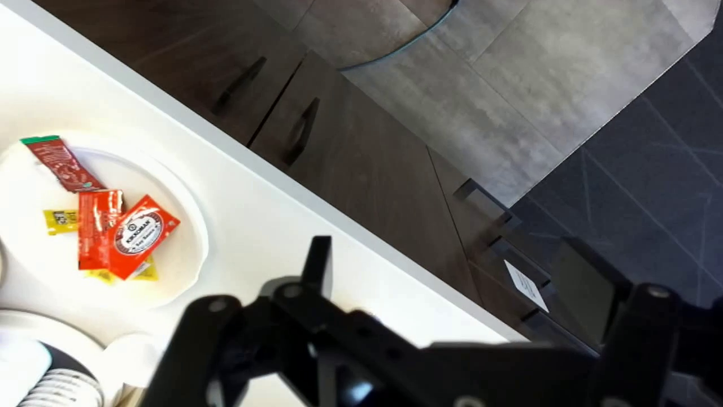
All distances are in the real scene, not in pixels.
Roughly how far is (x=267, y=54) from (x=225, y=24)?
0.096 m

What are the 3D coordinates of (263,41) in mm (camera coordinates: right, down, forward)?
(-220, -356, 906)

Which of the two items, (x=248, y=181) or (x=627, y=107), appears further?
(x=627, y=107)

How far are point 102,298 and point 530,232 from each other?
1.427 m

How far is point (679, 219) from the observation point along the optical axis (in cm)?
156.7

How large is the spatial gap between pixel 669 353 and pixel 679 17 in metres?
1.521

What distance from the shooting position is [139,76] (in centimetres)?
41.3

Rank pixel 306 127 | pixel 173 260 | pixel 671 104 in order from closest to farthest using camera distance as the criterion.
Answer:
pixel 173 260 → pixel 306 127 → pixel 671 104

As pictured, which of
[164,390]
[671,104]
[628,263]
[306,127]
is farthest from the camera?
[628,263]

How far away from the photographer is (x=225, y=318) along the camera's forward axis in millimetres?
102

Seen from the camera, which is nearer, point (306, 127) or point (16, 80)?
point (16, 80)

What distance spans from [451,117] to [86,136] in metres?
1.111

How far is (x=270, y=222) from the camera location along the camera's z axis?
1.536 ft

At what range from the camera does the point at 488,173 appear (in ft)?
4.757

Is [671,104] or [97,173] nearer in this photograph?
[97,173]

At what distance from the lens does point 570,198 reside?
4.972 ft

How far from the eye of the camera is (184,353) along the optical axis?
9.0cm

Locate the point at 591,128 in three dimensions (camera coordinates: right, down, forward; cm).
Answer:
(75.3, -25.3, 137.5)

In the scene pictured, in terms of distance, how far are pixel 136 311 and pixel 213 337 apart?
0.529m

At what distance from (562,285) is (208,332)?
12.3 centimetres

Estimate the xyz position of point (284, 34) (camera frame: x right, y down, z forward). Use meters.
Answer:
(-0.211, -0.449, 1.094)

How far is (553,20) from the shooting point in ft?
3.957

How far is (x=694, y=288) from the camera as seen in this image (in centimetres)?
173.8
